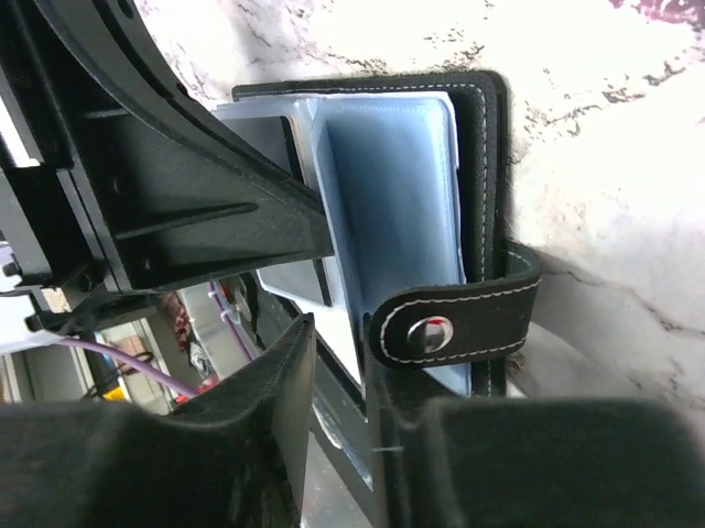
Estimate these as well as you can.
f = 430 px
distance from pixel column 602, row 68 to pixel column 532, row 51, in centimeters?
1.5 centimeters
Judging by depth only, is pixel column 437, row 273 nearer to the viewer than pixel column 655, row 227?
no
Tell me how far into the scene pixel column 602, row 68 sits, measured from the camera. I need it in centimeters.
7.8 centimeters
Find the depth of pixel column 506, row 100. I need it in centimeters.
9.6 centimeters
How far into the scene is pixel column 570, row 128, counting from the camera, in centimeters?
8.7 centimeters
How far does pixel column 532, row 51 lie from the point of view of this shot, in centimeters?
8.7 centimeters
Could you work out the distance between pixel column 506, row 100 and pixel column 310, row 34, in centimeters?
8.6 centimeters
From the camera, how far is pixel column 310, row 34, in centimeters?
15.0 centimeters
